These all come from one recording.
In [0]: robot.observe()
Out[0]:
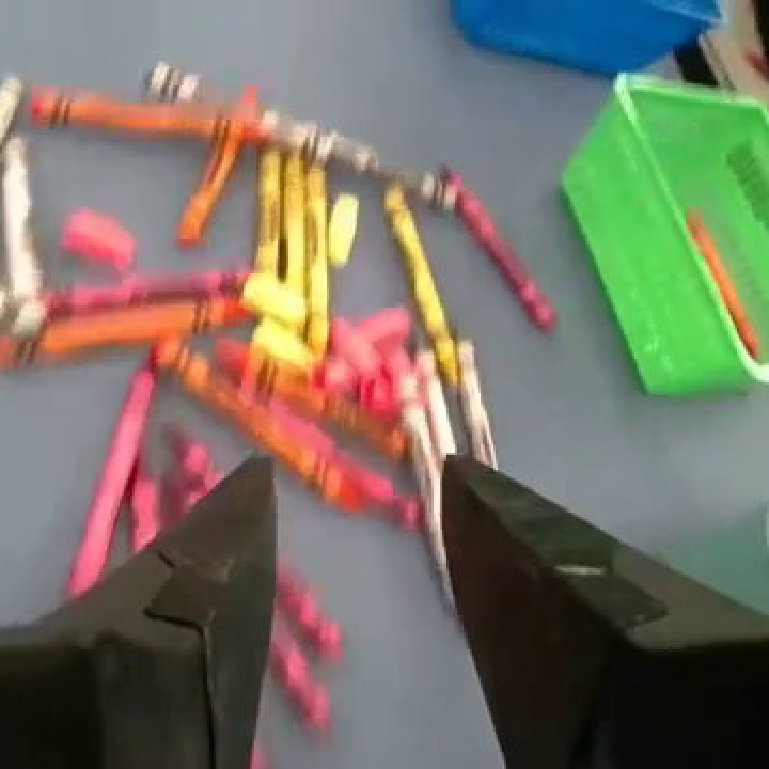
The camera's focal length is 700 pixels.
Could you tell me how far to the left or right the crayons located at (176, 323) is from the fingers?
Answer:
50 mm to the left, approximately.
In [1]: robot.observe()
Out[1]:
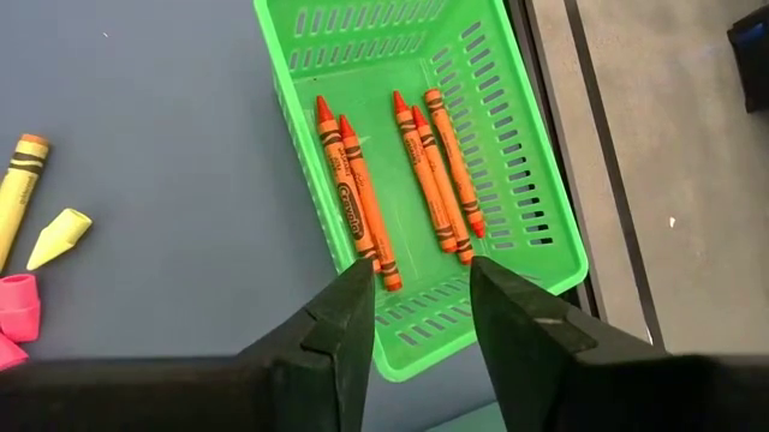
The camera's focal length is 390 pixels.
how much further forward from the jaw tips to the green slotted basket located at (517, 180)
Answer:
95 mm in the pointing direction.
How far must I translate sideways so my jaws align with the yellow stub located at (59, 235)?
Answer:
133 mm to the left, approximately.
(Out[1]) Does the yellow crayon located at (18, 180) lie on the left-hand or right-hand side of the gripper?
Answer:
Going by the photo, left.
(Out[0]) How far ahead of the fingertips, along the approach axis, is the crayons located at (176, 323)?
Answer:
Roughly 140 mm ahead of the tips.
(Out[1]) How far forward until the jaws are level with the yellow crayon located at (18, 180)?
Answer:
About 44 mm, forward only.
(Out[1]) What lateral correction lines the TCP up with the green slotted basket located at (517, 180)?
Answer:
Should be 57 mm to the right.
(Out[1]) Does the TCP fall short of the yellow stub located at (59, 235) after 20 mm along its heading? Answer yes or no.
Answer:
Yes.
